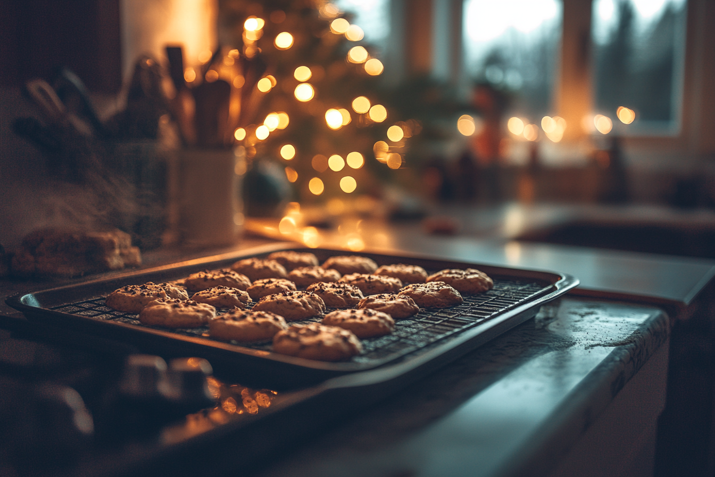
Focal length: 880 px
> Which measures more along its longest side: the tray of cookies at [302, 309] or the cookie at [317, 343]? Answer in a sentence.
Looking at the tray of cookies at [302, 309] and the cookie at [317, 343], the one that is larger in reality is the tray of cookies.
